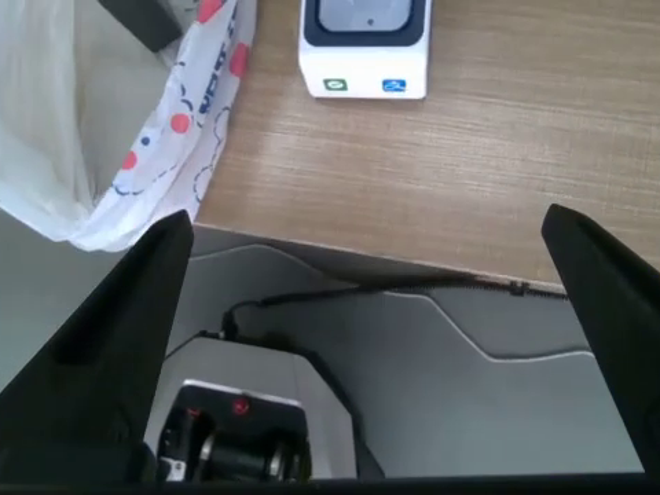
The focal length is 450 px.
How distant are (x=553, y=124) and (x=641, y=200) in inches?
3.19

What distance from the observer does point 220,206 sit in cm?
36.0

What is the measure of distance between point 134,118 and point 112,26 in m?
0.088

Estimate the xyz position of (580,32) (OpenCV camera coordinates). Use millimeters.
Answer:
(190, -163, 337)

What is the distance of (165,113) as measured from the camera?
1.036 feet

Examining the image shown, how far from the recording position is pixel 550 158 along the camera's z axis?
0.327m

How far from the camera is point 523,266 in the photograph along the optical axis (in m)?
0.320

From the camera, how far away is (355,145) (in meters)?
0.350

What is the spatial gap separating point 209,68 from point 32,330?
115.5cm

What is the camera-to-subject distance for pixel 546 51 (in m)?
0.339

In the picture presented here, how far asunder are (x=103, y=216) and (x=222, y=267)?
30.64 inches

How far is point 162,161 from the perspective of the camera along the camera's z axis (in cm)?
33.2

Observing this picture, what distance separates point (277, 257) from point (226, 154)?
0.708 m

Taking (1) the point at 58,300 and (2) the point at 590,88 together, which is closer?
(2) the point at 590,88

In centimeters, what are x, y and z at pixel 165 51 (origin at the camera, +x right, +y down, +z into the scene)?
(-14.1, -16.9, 38.3)

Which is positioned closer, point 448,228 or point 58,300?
point 448,228

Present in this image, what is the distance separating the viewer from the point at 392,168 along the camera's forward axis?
1.126 ft

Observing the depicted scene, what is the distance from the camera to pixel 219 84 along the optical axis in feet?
1.178

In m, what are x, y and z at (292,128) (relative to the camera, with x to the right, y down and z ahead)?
(-0.030, -0.096, 0.360)

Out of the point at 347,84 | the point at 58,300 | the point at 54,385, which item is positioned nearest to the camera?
the point at 54,385

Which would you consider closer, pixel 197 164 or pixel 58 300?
pixel 197 164

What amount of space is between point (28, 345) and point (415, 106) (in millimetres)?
1246

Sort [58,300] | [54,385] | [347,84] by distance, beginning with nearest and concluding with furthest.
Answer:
[54,385]
[347,84]
[58,300]
